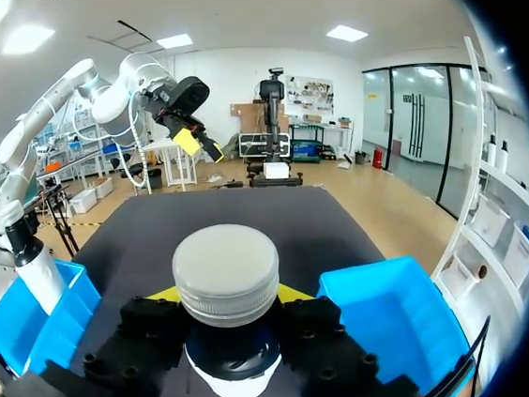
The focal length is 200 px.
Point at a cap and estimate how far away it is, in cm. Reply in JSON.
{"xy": [226, 265], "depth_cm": 7.5}
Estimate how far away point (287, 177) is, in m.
2.436
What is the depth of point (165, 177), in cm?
304.3
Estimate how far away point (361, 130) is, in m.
4.048
